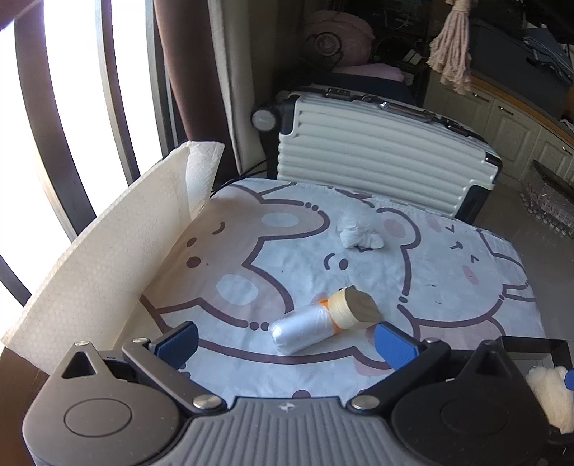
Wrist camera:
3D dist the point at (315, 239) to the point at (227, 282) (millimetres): 165
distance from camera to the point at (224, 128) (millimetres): 471
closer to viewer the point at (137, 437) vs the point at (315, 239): point at (137, 437)
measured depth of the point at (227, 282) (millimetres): 387
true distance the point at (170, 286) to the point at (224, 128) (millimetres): 317
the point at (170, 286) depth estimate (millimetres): 385
